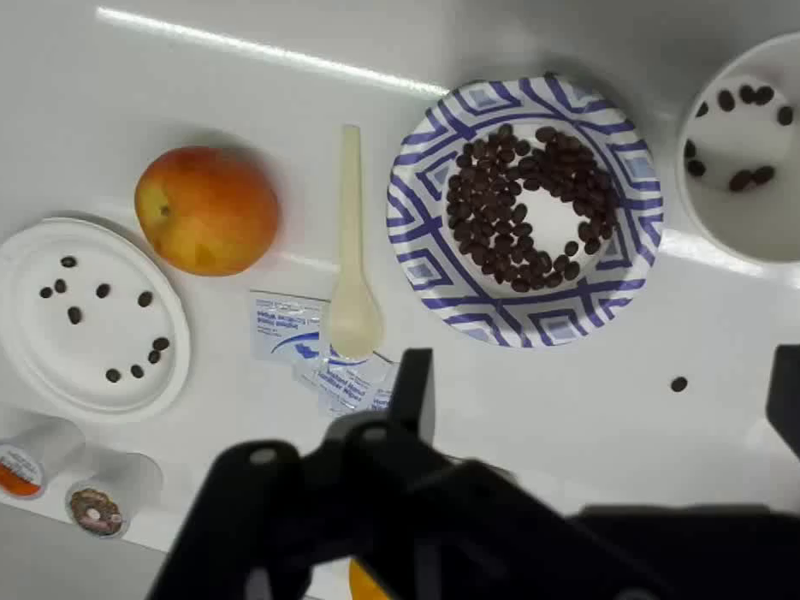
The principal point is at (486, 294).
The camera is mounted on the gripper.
Determine the 3D coordinates of the apple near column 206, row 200 in the camera frame, defined as x right, y down, z forward, and express them in mm.
Answer:
(-153, -52, 342)
